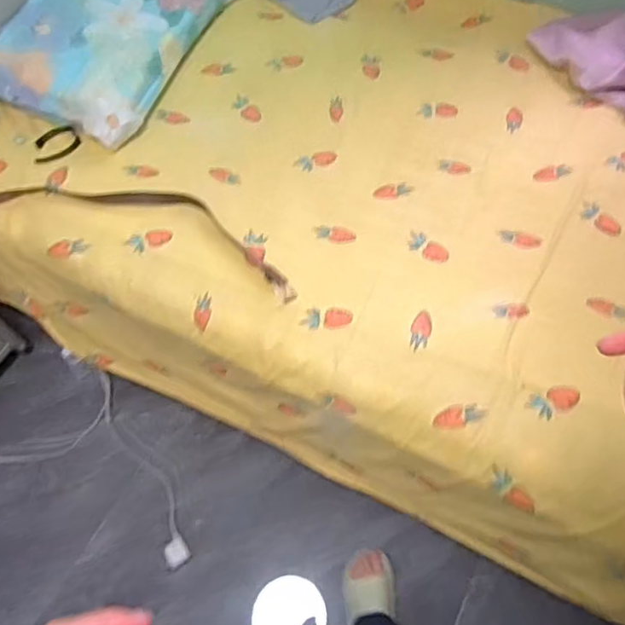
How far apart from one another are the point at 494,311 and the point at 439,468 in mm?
299

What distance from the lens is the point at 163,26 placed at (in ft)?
4.343

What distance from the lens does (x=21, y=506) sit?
4.571 ft

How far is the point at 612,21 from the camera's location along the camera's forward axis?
1.236m

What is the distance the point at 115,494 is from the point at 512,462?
947 millimetres

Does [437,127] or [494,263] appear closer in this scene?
[494,263]

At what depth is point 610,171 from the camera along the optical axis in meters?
1.165

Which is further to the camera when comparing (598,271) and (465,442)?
(598,271)

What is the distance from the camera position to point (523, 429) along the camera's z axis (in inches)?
36.88

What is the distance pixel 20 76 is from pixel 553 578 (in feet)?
4.924

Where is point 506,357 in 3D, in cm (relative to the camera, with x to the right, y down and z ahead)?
(34.0, 7.8, 99.1)

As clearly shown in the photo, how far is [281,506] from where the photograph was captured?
141.5 centimetres

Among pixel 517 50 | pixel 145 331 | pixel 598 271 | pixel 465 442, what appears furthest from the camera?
pixel 517 50

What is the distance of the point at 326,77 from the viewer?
1.358 meters

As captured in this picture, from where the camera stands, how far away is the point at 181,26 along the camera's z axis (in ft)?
4.480

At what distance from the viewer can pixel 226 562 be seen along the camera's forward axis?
1359 millimetres

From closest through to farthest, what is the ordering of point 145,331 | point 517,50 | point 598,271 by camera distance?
point 598,271
point 145,331
point 517,50

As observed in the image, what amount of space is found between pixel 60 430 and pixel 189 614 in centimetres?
63.5

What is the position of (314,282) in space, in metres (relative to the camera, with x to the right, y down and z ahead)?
(0.004, -0.059, 1.096)

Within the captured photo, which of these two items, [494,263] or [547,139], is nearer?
[494,263]

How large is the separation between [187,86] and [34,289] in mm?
576

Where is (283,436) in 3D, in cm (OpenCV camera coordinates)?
(-6.1, 26.7, 124.8)

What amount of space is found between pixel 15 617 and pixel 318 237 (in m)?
1.080
